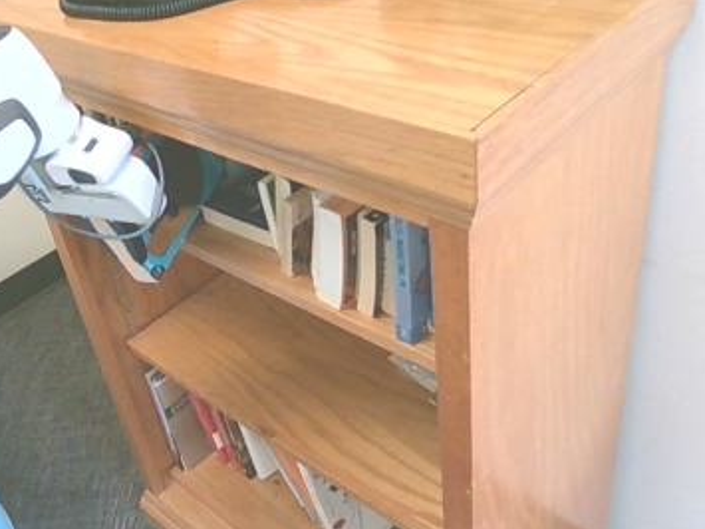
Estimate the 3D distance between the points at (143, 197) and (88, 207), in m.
0.093
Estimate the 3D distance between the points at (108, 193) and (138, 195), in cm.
4.4
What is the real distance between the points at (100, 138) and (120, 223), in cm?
12.2
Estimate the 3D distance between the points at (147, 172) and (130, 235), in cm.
12.2
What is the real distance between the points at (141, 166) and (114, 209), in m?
0.068
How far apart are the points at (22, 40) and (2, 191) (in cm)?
14.8
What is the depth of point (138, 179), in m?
0.838
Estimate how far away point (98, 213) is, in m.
0.900
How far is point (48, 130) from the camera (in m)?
0.797
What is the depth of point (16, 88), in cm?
75.5
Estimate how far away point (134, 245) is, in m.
0.954
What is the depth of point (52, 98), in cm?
78.9
